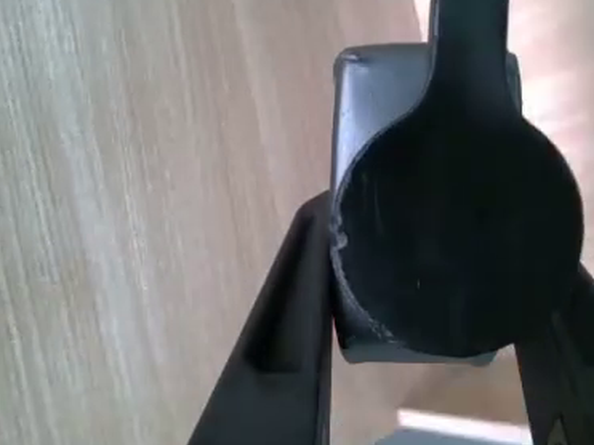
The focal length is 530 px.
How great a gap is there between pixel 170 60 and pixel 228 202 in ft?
0.337

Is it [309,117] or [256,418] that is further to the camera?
[309,117]

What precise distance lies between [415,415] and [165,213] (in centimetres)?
25.5

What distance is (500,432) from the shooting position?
0.356 metres

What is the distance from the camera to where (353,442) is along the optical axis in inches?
16.13

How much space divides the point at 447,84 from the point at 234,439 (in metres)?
0.056

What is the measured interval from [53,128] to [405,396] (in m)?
0.335

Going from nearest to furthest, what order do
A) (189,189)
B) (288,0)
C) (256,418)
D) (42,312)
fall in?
(256,418) < (42,312) < (189,189) < (288,0)

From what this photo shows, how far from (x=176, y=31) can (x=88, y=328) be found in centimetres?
20.5

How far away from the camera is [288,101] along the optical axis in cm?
42.1

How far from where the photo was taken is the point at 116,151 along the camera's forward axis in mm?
339

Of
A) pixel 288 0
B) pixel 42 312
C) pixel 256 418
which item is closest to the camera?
pixel 256 418

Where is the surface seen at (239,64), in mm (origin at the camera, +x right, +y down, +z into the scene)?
(-41, -116, 400)

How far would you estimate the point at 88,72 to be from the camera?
338mm

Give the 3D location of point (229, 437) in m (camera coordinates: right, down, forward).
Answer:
(-0.009, 0.030, 0.073)

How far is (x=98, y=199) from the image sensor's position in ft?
1.081

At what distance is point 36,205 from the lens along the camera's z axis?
310mm

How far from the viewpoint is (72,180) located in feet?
1.059

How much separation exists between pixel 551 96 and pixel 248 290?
11.55 inches

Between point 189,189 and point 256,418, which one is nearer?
point 256,418

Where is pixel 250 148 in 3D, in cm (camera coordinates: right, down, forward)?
(-3.3, -5.4, 39.5)

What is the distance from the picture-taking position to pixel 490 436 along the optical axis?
0.360 m
